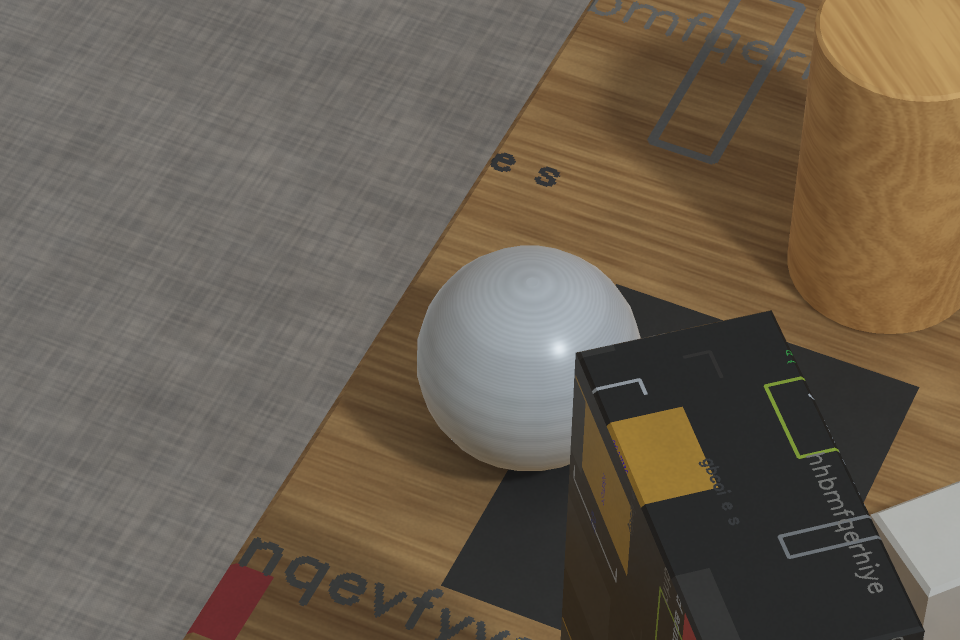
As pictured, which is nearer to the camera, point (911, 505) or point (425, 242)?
point (911, 505)

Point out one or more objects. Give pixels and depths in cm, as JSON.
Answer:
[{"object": "ball", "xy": [516, 352], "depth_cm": 80.6}]

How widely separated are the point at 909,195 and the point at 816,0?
14.1 centimetres

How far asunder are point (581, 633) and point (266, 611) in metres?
0.136

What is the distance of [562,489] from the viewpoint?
842 mm

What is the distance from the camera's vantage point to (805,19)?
3.149 feet

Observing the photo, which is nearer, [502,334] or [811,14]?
[502,334]

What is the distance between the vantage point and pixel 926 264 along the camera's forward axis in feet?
2.818

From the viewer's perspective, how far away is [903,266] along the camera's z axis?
2.815 ft

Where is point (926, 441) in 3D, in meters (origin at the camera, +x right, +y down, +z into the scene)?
(0.115, 0.031, 0.855)

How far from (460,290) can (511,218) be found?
3.53 inches

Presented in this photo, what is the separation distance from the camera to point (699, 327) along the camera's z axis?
0.657 metres

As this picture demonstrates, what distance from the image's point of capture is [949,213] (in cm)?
84.7

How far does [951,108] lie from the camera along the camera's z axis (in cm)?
81.7

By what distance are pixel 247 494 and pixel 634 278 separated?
3.049 feet

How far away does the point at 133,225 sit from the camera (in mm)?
1931

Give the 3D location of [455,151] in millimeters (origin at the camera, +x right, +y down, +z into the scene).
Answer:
(-15, -100, 1975)

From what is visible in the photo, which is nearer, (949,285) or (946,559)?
(946,559)
